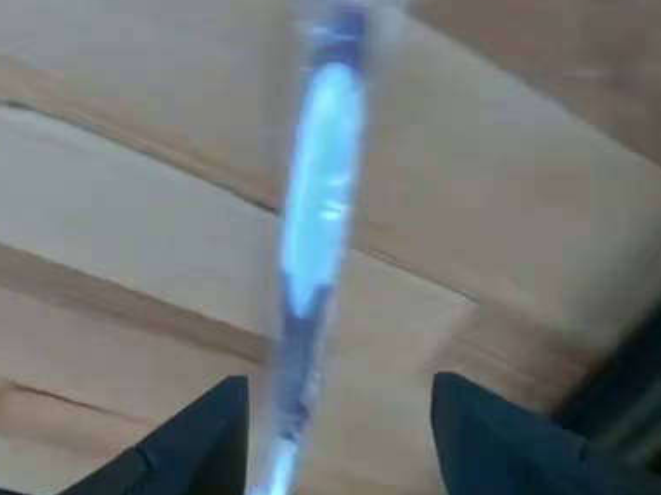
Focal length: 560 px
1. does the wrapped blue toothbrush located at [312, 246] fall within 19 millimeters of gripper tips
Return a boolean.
false
